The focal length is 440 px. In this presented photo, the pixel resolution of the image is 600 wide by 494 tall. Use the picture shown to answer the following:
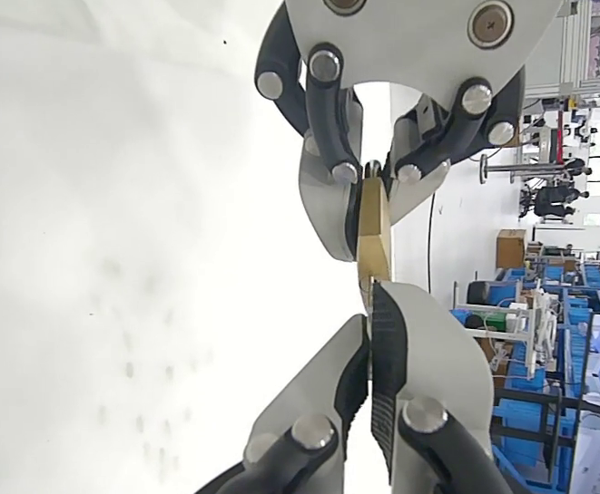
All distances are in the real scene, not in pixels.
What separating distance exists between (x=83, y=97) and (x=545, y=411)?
8.488ft

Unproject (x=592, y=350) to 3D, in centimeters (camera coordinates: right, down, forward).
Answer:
(141.6, 48.2, 186.9)

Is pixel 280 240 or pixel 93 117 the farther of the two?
pixel 280 240

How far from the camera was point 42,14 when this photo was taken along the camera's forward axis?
0.187 metres

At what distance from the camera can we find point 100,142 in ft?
0.677

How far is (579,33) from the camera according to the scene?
266.5 centimetres

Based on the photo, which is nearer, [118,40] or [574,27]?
[118,40]

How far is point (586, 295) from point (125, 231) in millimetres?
6127

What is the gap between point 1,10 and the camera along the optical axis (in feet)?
0.573

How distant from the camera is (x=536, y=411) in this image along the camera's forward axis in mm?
2309

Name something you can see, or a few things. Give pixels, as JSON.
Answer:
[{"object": "brass padlock", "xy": [370, 229]}]

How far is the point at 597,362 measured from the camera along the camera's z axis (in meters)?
1.862

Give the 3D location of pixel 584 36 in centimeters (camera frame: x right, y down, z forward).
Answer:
(177.9, -133.3, 264.8)

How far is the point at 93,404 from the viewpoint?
0.650ft

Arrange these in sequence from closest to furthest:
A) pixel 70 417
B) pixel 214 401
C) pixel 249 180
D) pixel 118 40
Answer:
pixel 70 417 → pixel 118 40 → pixel 214 401 → pixel 249 180

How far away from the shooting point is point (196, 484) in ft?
0.813

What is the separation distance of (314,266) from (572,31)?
3.201 metres

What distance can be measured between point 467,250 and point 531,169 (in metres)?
1.420
